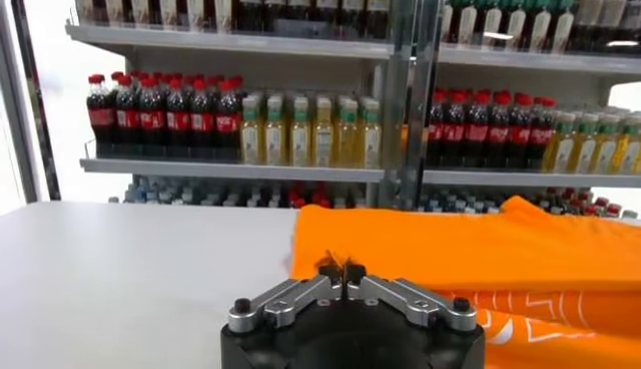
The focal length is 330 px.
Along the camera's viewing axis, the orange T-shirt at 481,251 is 0.376 m out.
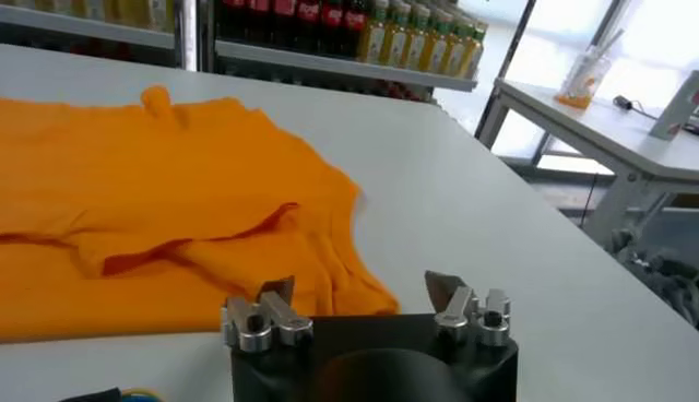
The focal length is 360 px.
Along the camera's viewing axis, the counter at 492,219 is 0.411 m out.
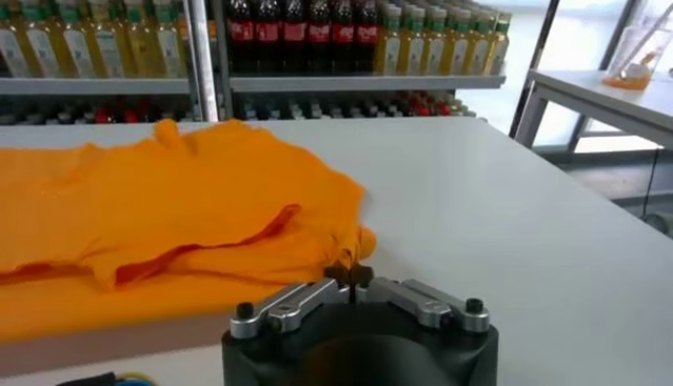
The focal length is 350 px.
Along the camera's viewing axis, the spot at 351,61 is 1.049 m out.
